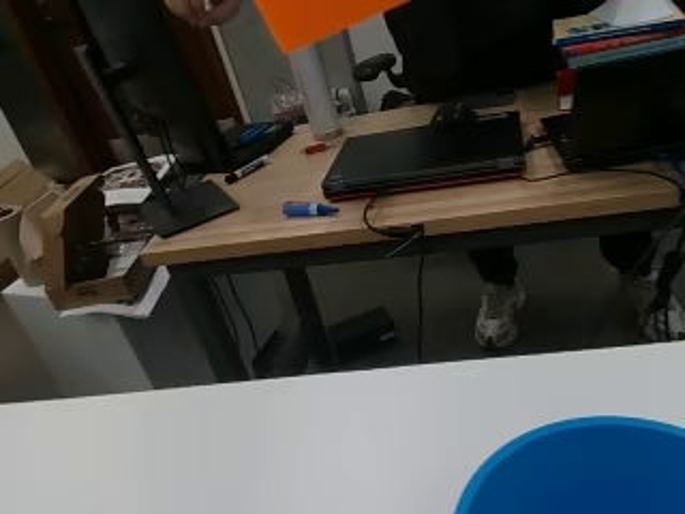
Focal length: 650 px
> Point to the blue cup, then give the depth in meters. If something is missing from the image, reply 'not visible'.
(x=583, y=472), 0.4 m
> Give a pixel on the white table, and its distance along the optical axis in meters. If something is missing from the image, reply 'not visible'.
(x=215, y=450), 0.6 m
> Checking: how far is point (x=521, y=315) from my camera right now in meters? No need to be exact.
2.1
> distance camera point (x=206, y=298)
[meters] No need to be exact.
1.3
